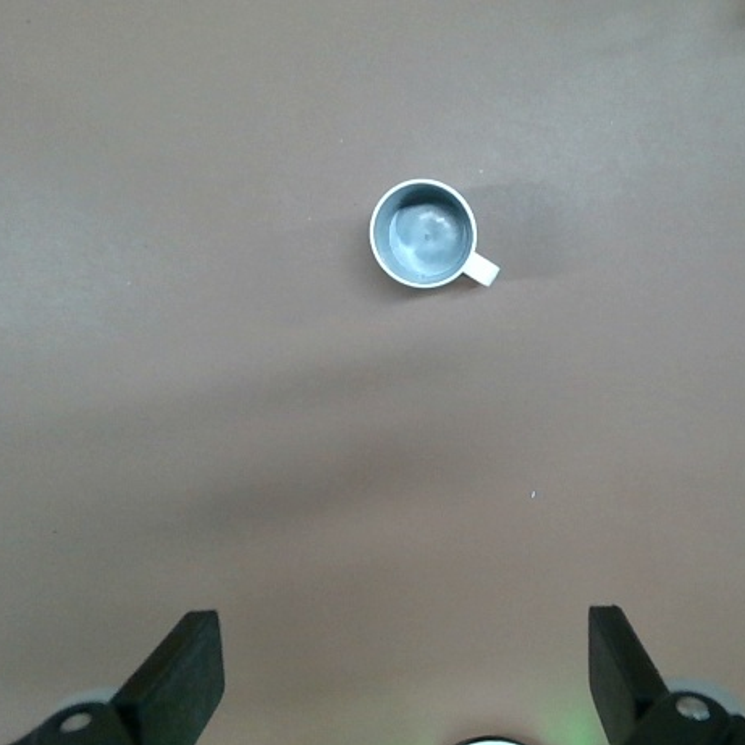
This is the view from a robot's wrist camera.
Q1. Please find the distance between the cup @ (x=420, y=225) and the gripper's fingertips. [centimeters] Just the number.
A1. 45

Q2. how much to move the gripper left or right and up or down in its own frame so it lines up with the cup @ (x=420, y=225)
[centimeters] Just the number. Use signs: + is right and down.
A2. -1, -16

